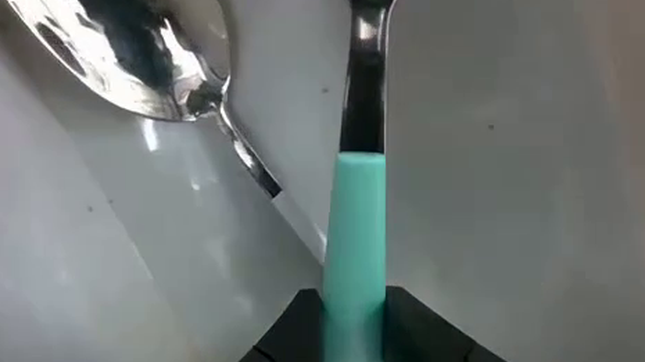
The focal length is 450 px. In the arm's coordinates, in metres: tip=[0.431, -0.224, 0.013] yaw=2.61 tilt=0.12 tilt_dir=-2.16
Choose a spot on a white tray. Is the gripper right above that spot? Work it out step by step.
White tray: at (40, 296)
Spot straight below the gripper: (361, 314)
Offset right in the picture ~ -0.083 m
Offset up in the picture ~ 0.001 m
Picture right, in the arm's axes = (cos(yaw), sin(yaw)) = (cos(2.61), sin(2.61)) = (-0.862, 0.507)
Picture up, in the arm's axes = (-sin(yaw), cos(yaw)) = (-0.507, -0.862)
Move = offset right * picture right + offset up * picture up = -0.083 * (-0.862, 0.507) + 0.001 * (-0.507, -0.862) = (0.071, -0.043) m
New position = tip + move = (0.431, -0.224) + (0.071, -0.043) = (0.502, -0.267) m
Distance to move = sqrt(0.071**2 + (-0.043)**2) = 0.083 m
Lined up (within 0.02 m)? 0.083 >= 0.02, so no
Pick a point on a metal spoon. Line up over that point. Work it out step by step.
Metal spoon: at (139, 53)
Spot straight below the gripper: (361, 314)
Offset right in the picture ~ -0.048 m
Offset up in the picture ~ 0.060 m
Picture right, in the arm's axes = (cos(yaw), sin(yaw)) = (cos(2.61), sin(2.61)) = (-0.862, 0.507)
Picture up, in the arm's axes = (-sin(yaw), cos(yaw)) = (-0.507, -0.862)
Move = offset right * picture right + offset up * picture up = -0.048 * (-0.862, 0.507) + 0.060 * (-0.507, -0.862) = (0.011, -0.076) m
New position = tip + move = (0.431, -0.224) + (0.011, -0.076) = (0.442, -0.300) m
Distance to move = sqrt(0.011**2 + (-0.076)**2) = 0.077 m
Lined up already (within 0.02 m)? 0.077 >= 0.02, so no
